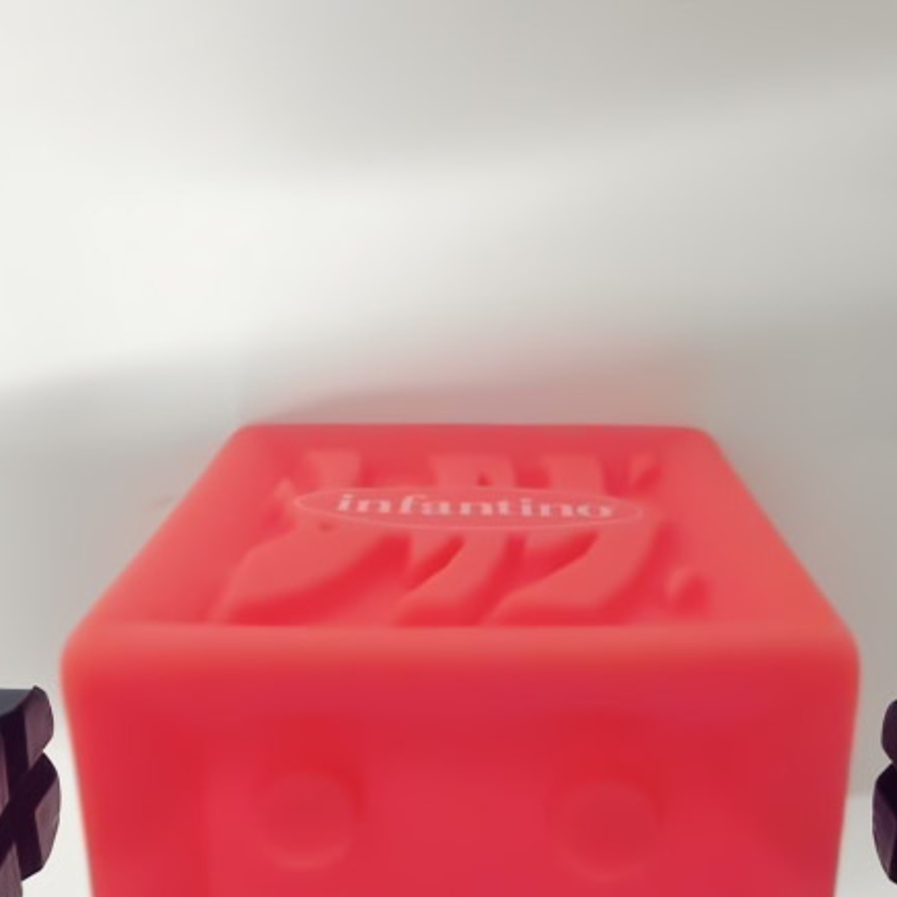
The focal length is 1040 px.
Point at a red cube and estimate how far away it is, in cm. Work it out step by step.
Pixel: (418, 682)
Endpoints: (66, 682), (854, 682)
Size in pixels = 854 - 66 = 788 px
Physical size ≈ 5.3 cm
Depth = focal length * physical size / size in pixels = 1040 * 5.3 / 788 = 7.0 cm
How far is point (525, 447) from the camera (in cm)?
11.1
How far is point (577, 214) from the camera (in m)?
0.111
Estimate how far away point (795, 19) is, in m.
0.105
